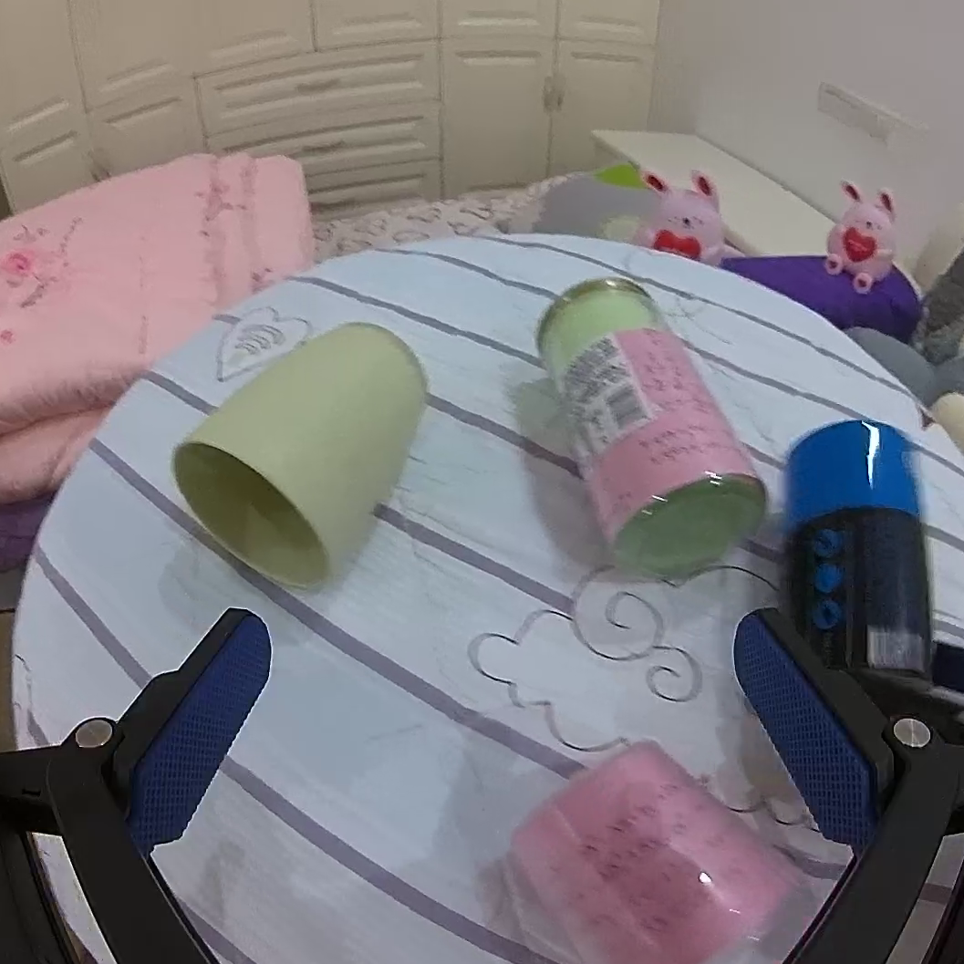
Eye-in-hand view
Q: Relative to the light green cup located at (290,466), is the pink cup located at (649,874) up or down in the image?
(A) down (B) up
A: (A)
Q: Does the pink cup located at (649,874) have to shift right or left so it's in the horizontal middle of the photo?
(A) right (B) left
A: (B)
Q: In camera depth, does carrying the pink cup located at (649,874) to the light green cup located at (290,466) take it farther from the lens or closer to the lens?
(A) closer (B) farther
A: (B)
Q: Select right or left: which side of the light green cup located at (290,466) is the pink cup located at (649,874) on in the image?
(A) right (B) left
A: (A)
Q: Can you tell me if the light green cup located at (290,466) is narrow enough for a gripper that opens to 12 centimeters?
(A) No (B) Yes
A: (B)
